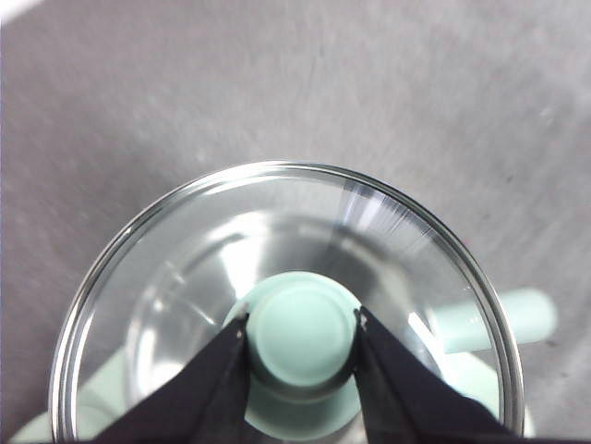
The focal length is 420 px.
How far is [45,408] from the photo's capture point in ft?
1.02

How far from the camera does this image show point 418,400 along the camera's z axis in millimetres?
75

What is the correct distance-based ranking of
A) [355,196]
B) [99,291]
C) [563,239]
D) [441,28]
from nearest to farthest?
1. [99,291]
2. [355,196]
3. [563,239]
4. [441,28]

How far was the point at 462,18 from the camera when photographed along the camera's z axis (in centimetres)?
51.6

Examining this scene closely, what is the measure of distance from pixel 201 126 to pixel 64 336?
0.32 metres

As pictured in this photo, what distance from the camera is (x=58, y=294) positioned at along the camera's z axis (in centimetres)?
34.7

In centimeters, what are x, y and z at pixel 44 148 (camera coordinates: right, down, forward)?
(-24.5, -7.1, 40.2)

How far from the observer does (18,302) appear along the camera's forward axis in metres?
0.34

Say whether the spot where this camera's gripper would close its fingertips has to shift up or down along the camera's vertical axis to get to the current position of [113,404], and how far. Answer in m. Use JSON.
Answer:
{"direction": "down", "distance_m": 0.061}

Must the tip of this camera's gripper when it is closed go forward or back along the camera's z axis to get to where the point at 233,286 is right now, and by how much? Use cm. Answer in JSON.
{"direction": "forward", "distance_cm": 3.2}

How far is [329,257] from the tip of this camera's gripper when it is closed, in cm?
5.7

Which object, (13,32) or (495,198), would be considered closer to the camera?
(495,198)

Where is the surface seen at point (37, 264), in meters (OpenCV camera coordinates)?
(-0.224, 0.035, 0.356)

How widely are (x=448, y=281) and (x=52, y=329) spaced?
0.32m

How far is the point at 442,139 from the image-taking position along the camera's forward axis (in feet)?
1.45

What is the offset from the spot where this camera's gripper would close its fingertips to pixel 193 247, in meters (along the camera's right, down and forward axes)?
(-0.042, -0.020, 0.036)

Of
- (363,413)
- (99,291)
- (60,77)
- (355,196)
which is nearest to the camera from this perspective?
(363,413)

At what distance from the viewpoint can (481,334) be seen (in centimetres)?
15.4

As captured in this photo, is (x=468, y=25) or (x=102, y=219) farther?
(x=468, y=25)

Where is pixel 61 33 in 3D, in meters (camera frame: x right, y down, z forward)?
(-0.264, -0.207, 0.461)

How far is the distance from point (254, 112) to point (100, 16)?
0.713ft

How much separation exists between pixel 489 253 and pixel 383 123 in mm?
169

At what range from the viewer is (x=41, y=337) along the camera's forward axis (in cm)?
33.3

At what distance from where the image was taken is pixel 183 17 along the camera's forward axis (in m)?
0.48

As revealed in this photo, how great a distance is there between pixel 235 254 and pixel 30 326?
0.27 meters

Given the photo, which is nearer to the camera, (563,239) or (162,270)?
(162,270)

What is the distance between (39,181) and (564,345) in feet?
1.61
